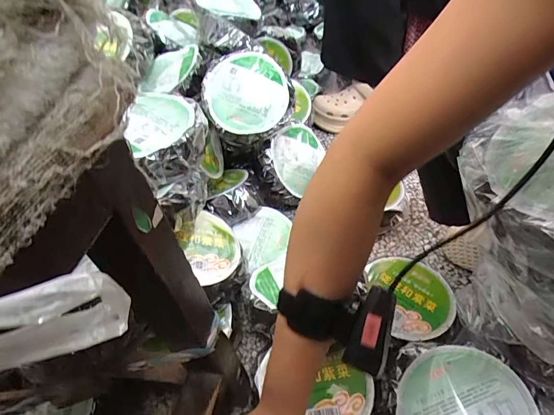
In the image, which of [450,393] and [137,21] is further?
[137,21]

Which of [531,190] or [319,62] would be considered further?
[319,62]

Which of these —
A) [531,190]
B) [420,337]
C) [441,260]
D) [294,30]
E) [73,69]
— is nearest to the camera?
[73,69]

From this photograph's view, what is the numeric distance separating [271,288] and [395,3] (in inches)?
29.24

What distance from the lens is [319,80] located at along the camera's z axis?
1.11 m

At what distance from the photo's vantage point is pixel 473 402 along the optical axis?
39.0 cm

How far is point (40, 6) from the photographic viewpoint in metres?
0.13

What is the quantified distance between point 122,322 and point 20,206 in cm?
6.5

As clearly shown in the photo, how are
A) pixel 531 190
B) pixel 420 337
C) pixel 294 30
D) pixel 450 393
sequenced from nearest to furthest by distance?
1. pixel 531 190
2. pixel 450 393
3. pixel 420 337
4. pixel 294 30

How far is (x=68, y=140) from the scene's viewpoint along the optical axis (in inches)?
5.19

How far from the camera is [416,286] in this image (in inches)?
21.04

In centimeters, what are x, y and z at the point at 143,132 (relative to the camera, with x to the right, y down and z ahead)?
(-17.1, -9.5, 45.4)

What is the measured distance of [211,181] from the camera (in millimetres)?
647

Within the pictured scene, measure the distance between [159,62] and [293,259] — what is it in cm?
63.5

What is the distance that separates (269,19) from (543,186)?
4.389ft

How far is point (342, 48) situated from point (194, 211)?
2.123ft

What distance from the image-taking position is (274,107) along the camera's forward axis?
2.134 feet

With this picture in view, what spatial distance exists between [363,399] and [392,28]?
0.84 metres

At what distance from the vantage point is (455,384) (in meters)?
0.40

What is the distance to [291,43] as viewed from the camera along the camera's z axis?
3.178 ft

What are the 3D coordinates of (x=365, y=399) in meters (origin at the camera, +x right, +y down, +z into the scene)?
(0.106, 0.229, 0.422)

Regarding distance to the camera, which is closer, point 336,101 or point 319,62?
point 336,101

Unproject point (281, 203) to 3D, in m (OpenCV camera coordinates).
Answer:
(0.009, -0.008, 0.732)
